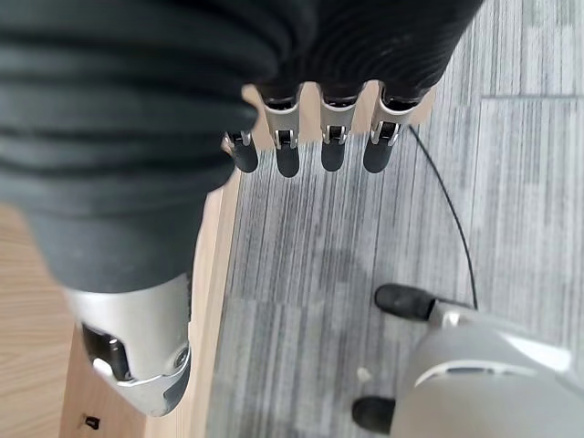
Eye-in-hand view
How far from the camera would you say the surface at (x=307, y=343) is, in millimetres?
About 617 millimetres.
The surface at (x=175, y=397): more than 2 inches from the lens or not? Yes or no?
yes
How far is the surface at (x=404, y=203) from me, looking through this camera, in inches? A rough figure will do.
Close to 24 inches.
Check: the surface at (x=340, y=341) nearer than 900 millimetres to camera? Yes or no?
yes
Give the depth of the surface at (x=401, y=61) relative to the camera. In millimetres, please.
The camera is 79 millimetres from the surface at (x=401, y=61).
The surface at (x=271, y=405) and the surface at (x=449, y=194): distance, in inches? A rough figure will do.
That's roughly 23 inches.
